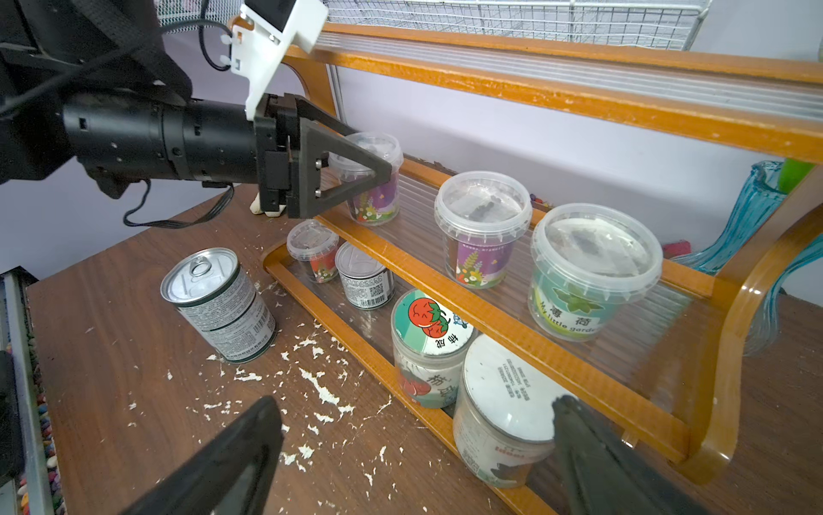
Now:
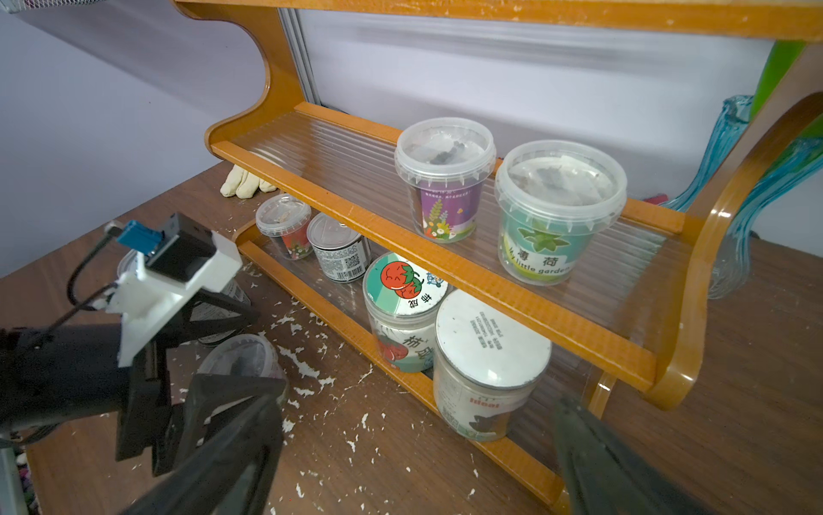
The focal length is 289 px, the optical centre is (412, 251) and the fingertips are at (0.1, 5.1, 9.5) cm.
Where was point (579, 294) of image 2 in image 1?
[606, 350]
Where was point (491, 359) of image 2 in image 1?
[519, 409]
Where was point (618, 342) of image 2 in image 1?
[650, 409]
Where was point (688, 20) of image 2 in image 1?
[733, 136]
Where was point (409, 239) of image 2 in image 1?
[441, 283]
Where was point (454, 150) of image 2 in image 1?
[491, 204]
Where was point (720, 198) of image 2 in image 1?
[753, 272]
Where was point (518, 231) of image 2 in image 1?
[553, 290]
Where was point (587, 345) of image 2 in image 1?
[618, 409]
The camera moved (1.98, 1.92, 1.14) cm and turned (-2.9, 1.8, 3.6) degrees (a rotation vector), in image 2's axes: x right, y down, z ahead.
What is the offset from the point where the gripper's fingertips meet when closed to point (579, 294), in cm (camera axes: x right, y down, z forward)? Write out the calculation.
Match in image 1: (606, 350)
Lens distortion: small, but non-square pixels can throw off triangulation
Depth ≈ 18.9 cm
Right of the camera ≈ 11.0 cm
Down from the camera ≈ 2.6 cm
Offset = (right, down, depth) − fingertips = (11.0, 2.6, 18.9) − (0.1, 5.1, 9.5) = (10.9, -2.5, 9.4) cm
Between the fingers? no
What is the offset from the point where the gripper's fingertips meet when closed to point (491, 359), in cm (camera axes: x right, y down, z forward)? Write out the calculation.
Match in image 1: (519, 409)
Lens distortion: small
Corrected for the turn = (519, 409) rotated by (2.9, -1.8, -3.6) degrees = (515, 382)
Disparity in x = 515 − 491 = 24 px
Pixels from centre = 515 − 412 = 103 px
Depth = (focal length × move right − pixels from centre × move ahead) / disparity = (289 × 1.98 − 103 × 1.14) / 24 = (572.22 − 117.42) / 24 = 454.8 / 24 = 18.9 cm
Right of the camera ≈ 5.2 cm
Down from the camera ≈ 6.6 cm
Offset = (right, down, depth) − fingertips = (5.2, 6.6, 18.9) − (0.1, 5.1, 9.5) = (5.1, 1.5, 9.4) cm
Between the fingers? no
